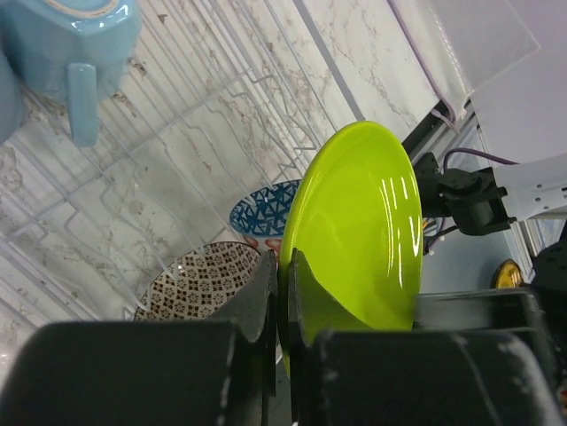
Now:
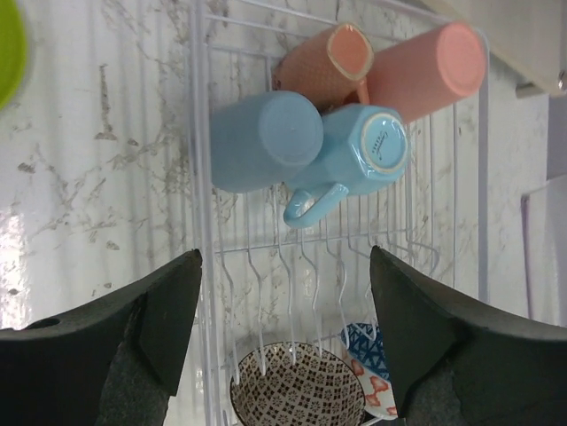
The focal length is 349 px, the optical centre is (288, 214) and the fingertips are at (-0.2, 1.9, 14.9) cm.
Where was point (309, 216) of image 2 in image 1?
[85, 124]
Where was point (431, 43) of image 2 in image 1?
out of view
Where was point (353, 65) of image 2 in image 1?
out of view
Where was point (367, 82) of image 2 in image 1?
out of view
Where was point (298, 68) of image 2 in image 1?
out of view
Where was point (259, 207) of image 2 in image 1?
[52, 145]
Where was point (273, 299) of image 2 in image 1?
[145, 226]
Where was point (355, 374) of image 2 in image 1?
[252, 246]
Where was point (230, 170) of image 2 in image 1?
out of view
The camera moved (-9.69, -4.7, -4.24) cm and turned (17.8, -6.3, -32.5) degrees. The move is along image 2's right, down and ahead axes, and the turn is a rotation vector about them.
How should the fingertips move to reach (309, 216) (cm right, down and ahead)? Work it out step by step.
Match in image 1: (85, 124)
Lens distortion: small
Without the rotation = (85, 124) rotated by (-17.8, 6.3, 32.5) degrees = (185, 157)
Shift in x = 185 − 309 = -124 px
Pixels from centre = 185 − 288 = -103 px
Depth = (focal length × move right − pixels from centre × move ahead) ÷ shift = (349 × (-9.69) − (-103) × (-4.24)) ÷ (-124) = (-3381.81 − 436.72) ÷ (-124) = -3818.53 ÷ (-124) = 30.8 cm
Right of the camera = (x − centre x) × depth ÷ focal length = (309 − 288) × 30.8 ÷ 349 = 1.9 cm
Down from the camera = (y − centre y) × depth ÷ focal length = (216 − 214) × 30.8 ÷ 349 = 0.2 cm
From the fingertips = (right, down, depth) − fingertips = (1.9, 0.2, 30.8) − (-0.2, 1.9, 14.9) = (2.1, -1.7, 15.9) cm
Between the fingers? no
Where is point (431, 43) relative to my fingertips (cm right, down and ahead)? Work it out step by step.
Match in image 1: out of view, so can't triangulate
Estimated depth ≈ 27.3 cm
Right of the camera ≈ 11.3 cm
Down from the camera ≈ -13.6 cm
From the fingertips = (right, down, depth) − fingertips = (11.3, -13.6, 27.3) − (-0.2, 1.9, 14.9) = (11.5, -15.5, 12.4) cm
Between the fingers? no
